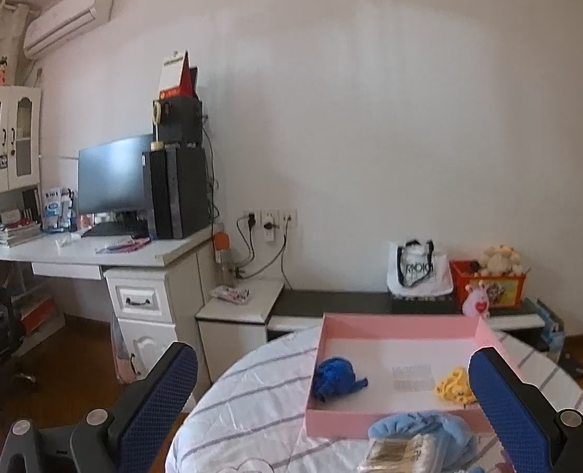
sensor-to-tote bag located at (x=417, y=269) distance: 4.7 ft
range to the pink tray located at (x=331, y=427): 1.1 ft
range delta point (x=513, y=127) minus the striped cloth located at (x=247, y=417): 3.0 ft
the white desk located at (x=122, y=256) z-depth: 4.2 ft
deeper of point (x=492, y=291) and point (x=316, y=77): point (x=316, y=77)
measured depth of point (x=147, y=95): 5.7 ft
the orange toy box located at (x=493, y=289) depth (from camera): 4.2 ft
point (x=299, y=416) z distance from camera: 1.2 ft
